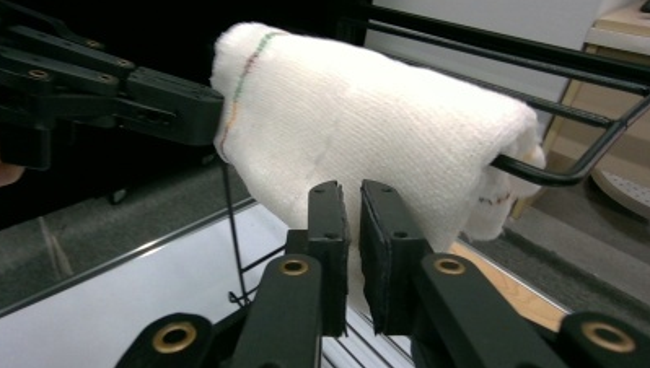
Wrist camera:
1. Is the camera more than 2.5 metres away from the spot at pixel [549, 162]?
No
2. Which one is less deep in the scene, the spot at pixel [289, 147] or the spot at pixel [93, 341]?
The spot at pixel [289, 147]
3. Tell me the distance from the camera to the spot at pixel [158, 303].
0.360 metres
4. From the camera, how far is the spot at pixel [46, 262]?
1.197 metres
5. What's the depth to the spot at pixel [629, 189]?
1.400 metres
6. camera to the spot at pixel [183, 210] distance pls
1.448 metres
